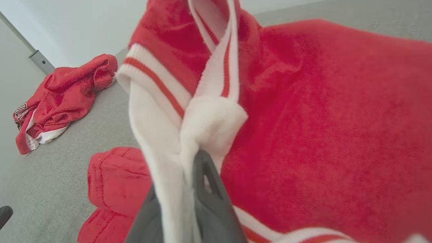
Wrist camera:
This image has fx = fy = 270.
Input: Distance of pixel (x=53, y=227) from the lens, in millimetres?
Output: about 269 mm
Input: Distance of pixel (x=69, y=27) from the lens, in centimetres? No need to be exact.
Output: about 90 cm
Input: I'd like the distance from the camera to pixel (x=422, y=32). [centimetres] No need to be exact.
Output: about 23 cm
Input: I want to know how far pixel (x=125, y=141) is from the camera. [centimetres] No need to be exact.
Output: about 30 cm
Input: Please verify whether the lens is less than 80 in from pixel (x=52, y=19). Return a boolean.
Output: true
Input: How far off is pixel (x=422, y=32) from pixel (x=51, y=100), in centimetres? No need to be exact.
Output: about 46 cm
